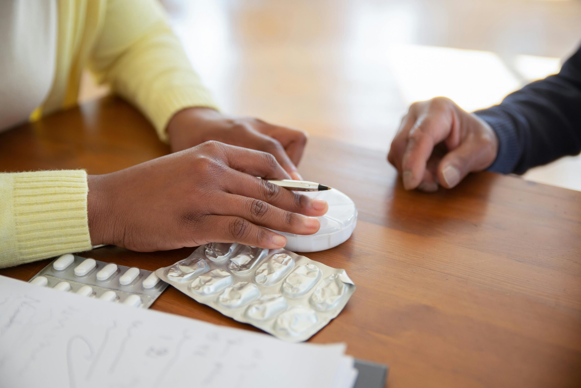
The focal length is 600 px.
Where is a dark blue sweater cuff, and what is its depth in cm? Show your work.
Position in the image: (504, 139)
Edges: (494, 106), (510, 172)
Apparent size = √((510 − 494)² + (172 − 106)²) = 68 px
True size ≈ 6.4 cm
Depth = focal length × true size / apparent size = 600 × 6.4 / 68 = 56.5 cm
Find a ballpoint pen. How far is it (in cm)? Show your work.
Position in the image: (300, 185)
Edges: (268, 181), (332, 188)
Apparent size = √((332 − 268)² + (188 − 181)²) = 64 px
True size ≈ 4.6 cm
Depth = focal length × true size / apparent size = 600 × 4.6 / 64 = 43.1 cm
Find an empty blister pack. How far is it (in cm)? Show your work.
Position in the image: (264, 288)
Edges: (157, 270), (345, 304)
Apparent size = √((345 − 157)² + (304 − 270)²) = 191 px
True size ≈ 11.8 cm
Depth = focal length × true size / apparent size = 600 × 11.8 / 191 = 37.1 cm
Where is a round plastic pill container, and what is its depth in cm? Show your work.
Position in the image: (329, 224)
Edges: (293, 251), (352, 201)
Apparent size = √((352 − 293)² + (251 − 201)²) = 77 px
True size ≈ 5.4 cm
Depth = focal length × true size / apparent size = 600 × 5.4 / 77 = 42.1 cm
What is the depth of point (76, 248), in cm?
39.9
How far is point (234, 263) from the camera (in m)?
0.389
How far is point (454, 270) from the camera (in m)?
0.397
